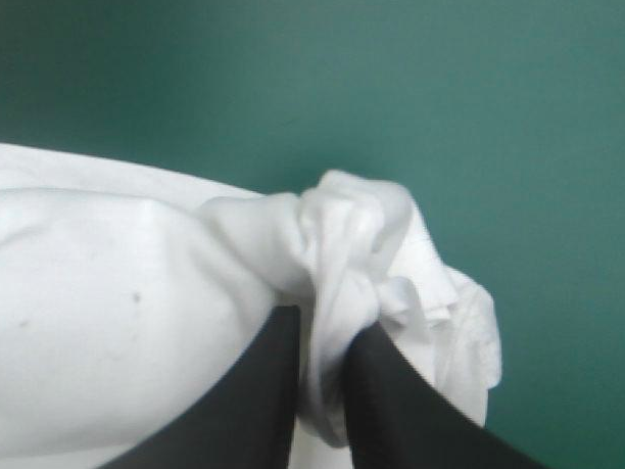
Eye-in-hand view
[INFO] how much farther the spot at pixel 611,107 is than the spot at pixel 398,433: 90 mm.
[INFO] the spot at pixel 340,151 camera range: 166 mm.
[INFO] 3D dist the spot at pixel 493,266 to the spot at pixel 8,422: 150 mm.
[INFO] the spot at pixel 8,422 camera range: 138 mm.
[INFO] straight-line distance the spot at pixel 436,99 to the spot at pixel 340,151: 35 mm.
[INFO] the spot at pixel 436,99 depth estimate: 163 mm.
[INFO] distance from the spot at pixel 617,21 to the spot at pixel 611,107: 27 mm.
